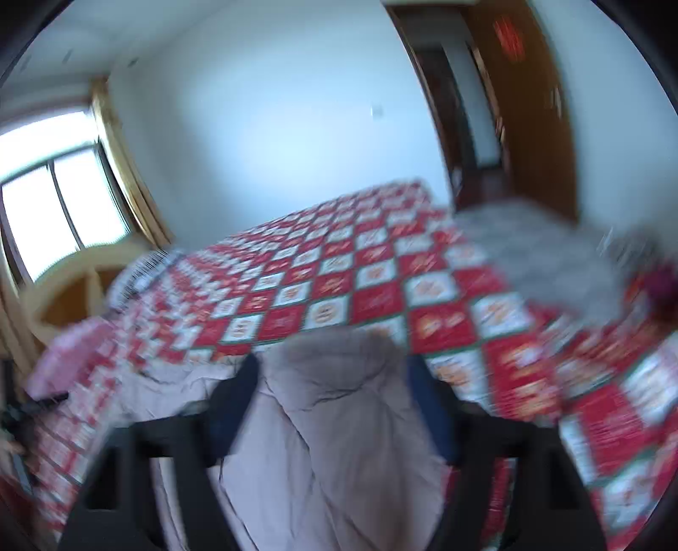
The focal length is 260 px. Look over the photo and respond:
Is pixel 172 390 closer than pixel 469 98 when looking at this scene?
Yes

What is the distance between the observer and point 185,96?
1520 millimetres

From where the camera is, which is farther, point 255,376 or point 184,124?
point 184,124

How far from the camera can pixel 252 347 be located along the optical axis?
0.448 m

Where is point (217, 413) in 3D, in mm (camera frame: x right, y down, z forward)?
(-36, 39, 69)

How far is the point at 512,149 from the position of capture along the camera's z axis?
5.384 feet

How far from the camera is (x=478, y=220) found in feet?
6.036

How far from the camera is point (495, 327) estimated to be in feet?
0.966

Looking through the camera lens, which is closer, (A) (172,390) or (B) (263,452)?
(B) (263,452)

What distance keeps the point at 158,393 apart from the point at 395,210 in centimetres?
80.8

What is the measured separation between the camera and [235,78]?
146.8cm

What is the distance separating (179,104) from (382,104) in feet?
5.679

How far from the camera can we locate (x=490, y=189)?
2423mm

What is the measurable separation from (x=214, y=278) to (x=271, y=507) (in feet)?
2.686

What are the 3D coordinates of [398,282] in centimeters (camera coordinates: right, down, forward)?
(12.1, -0.9, 45.9)

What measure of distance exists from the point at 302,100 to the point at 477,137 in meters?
2.552

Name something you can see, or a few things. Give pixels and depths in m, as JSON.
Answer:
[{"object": "coat", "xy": [339, 424], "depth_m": 0.219}]

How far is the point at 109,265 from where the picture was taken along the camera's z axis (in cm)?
124.3
